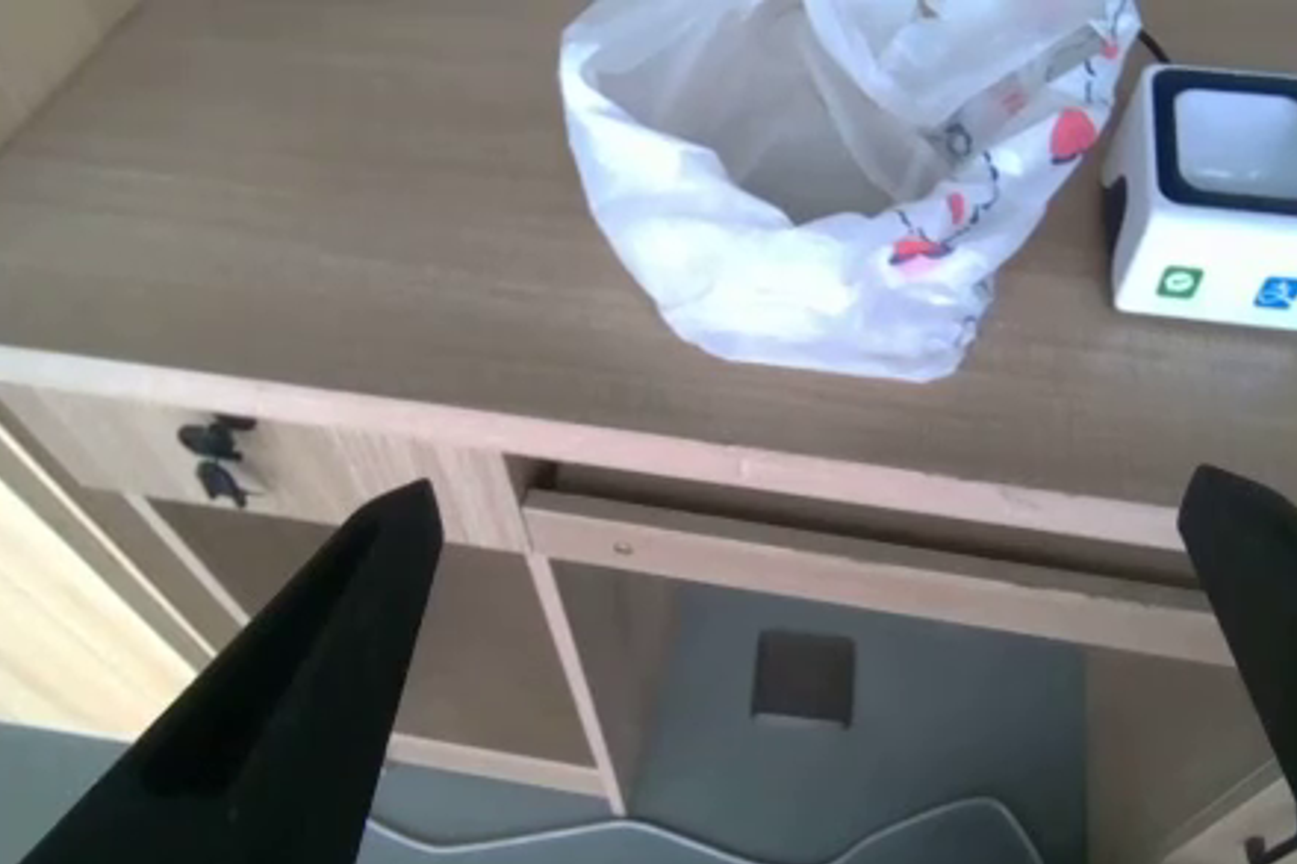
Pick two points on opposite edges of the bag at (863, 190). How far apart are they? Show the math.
Real span ≈ 22.4 cm
Edge pixels: (585, 190), (1056, 190)
Span in pixels = 1056 - 585 = 471 px
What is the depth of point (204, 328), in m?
0.469
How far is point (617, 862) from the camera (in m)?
1.043
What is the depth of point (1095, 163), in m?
0.534
